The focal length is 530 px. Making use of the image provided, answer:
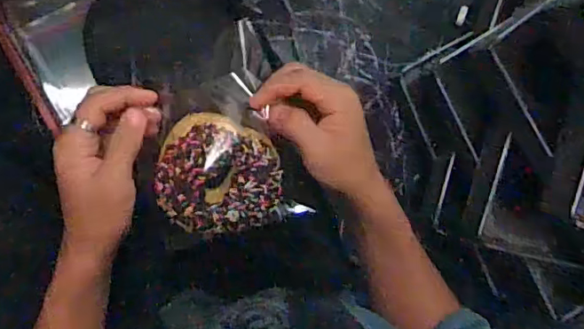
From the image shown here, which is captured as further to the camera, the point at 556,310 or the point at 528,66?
the point at 556,310

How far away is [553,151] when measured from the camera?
0.590 meters

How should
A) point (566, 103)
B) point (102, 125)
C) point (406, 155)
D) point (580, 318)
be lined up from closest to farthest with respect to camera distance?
point (102, 125) → point (566, 103) → point (580, 318) → point (406, 155)

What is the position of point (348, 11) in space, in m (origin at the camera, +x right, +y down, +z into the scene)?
(0.089, -0.242, 0.842)

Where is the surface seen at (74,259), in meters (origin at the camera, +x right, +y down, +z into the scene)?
(-0.154, 0.067, 0.369)

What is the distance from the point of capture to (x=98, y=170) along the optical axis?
0.350 meters

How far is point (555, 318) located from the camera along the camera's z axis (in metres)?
0.762

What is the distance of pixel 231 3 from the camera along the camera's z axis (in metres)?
0.807

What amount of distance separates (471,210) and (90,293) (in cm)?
55.0

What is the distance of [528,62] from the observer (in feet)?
1.978

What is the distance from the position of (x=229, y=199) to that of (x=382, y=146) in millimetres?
530

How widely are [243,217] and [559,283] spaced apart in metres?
0.517

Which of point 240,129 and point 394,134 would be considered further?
point 394,134

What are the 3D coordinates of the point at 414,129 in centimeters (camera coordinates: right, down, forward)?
(19.9, -5.8, 85.9)

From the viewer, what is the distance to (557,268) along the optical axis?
70.2 centimetres

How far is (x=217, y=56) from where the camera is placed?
0.820 meters

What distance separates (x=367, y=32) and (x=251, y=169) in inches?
20.52

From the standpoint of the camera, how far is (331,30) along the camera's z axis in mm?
843

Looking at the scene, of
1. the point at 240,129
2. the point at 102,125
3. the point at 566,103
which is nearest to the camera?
the point at 102,125

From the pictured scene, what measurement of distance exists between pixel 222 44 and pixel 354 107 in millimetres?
476

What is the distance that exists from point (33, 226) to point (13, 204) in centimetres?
2.5

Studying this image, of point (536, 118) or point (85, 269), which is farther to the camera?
point (536, 118)

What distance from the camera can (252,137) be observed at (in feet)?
1.280
